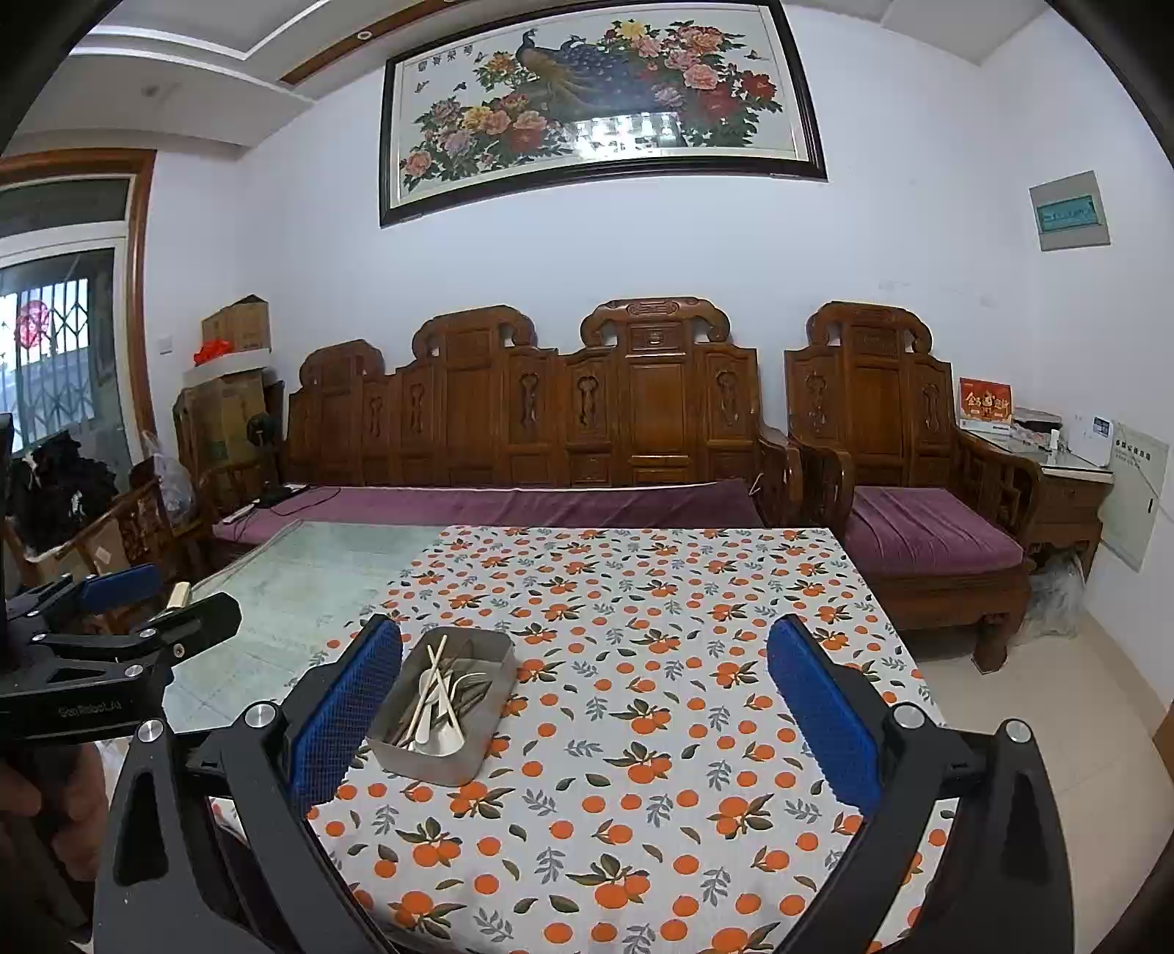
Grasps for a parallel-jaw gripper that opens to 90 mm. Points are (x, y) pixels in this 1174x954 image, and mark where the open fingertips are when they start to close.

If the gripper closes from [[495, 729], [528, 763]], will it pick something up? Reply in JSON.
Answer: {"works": false, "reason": "finger_hits_object"}

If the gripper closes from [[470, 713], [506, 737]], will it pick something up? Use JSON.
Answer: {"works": true}

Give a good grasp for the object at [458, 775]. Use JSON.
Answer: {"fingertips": [[462, 732], [494, 766]]}

